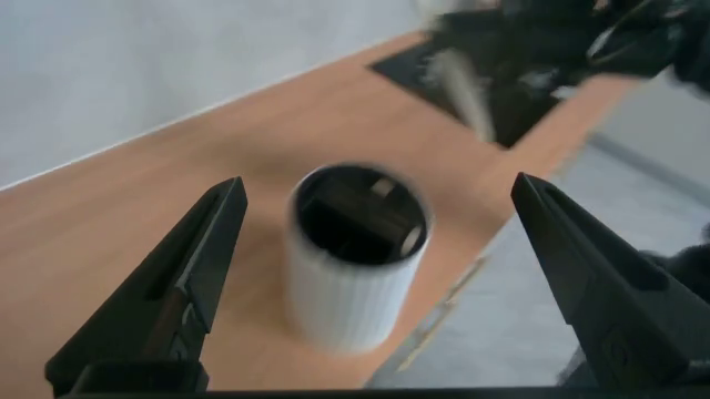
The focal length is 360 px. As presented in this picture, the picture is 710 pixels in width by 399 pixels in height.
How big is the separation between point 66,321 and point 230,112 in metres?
0.46

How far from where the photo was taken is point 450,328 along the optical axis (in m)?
1.34

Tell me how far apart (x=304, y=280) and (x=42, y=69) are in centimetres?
49.1

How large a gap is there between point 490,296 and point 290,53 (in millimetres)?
1179

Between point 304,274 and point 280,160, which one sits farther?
point 280,160

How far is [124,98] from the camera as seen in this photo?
0.61m

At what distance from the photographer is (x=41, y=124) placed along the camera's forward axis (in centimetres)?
54.1

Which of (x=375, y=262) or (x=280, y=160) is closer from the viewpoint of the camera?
(x=375, y=262)

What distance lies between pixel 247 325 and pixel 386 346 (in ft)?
0.60

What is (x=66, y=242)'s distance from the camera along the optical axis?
505 millimetres

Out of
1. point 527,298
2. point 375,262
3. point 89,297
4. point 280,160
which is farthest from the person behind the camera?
point 527,298

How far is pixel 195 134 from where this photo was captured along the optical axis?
2.233 ft

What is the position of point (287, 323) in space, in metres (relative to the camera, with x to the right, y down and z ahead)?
(-0.086, 0.160, 0.476)

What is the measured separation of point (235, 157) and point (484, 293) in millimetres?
1179

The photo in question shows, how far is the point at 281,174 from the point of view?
648 millimetres

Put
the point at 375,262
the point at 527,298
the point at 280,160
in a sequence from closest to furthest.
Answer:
1. the point at 375,262
2. the point at 280,160
3. the point at 527,298

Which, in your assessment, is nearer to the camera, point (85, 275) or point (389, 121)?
point (85, 275)

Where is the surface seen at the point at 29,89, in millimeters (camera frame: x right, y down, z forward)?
(-456, -159, 506)

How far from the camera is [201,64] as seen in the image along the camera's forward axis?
67.9 centimetres

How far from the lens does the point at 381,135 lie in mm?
767

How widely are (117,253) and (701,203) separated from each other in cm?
248.5

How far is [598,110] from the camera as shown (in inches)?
36.08

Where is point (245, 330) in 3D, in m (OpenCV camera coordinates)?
(-0.137, 0.165, 0.461)
